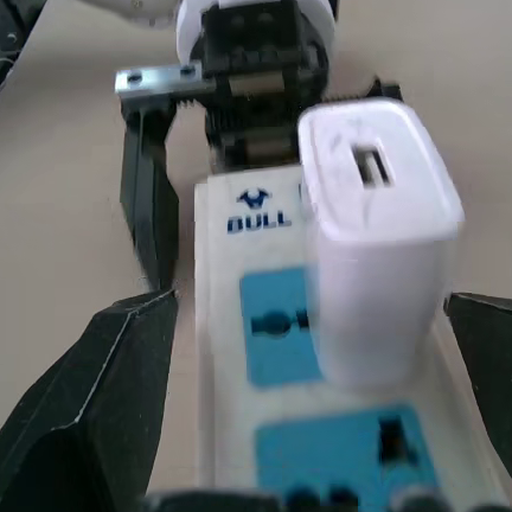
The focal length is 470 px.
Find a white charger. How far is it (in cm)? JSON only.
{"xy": [383, 209], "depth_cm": 8.2}
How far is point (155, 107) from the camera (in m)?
0.172
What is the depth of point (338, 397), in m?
0.105
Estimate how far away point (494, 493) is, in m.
0.093
